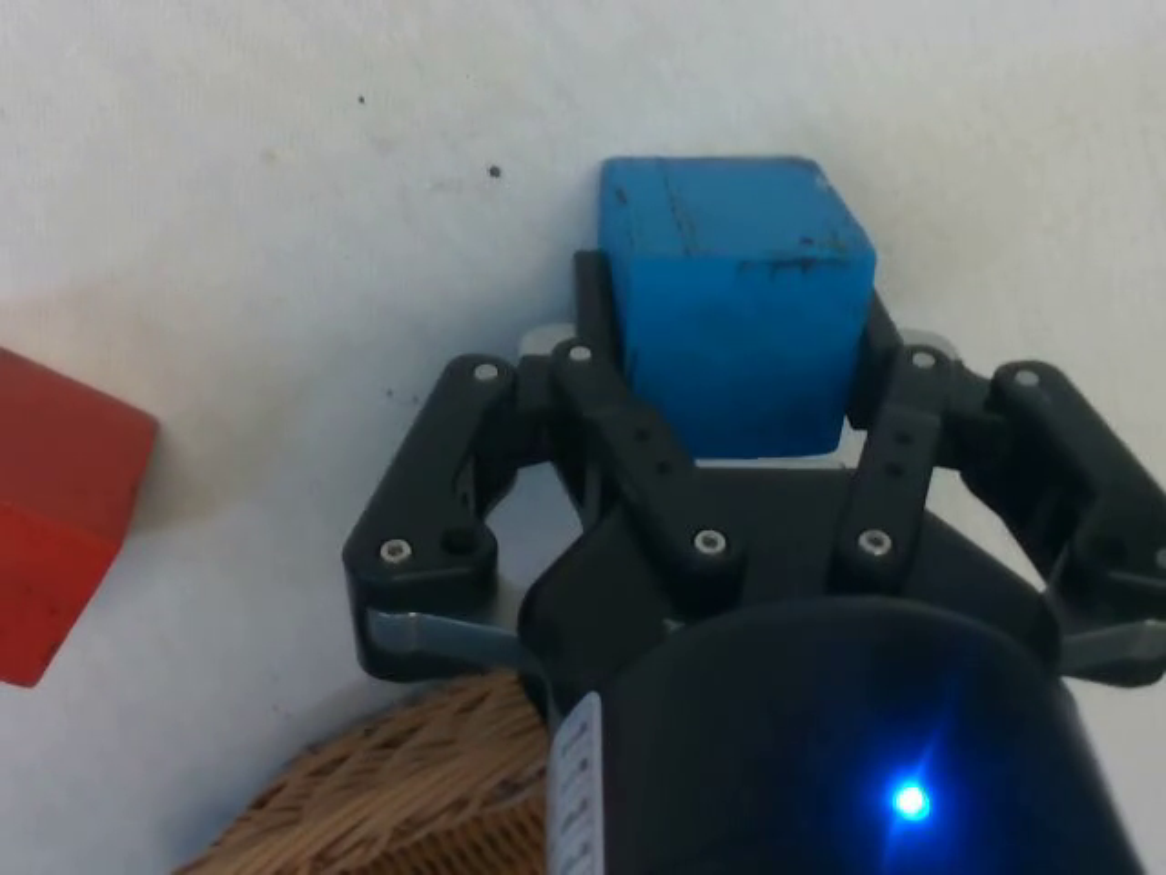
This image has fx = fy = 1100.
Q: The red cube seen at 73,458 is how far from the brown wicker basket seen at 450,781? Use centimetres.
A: 11.4 centimeters.
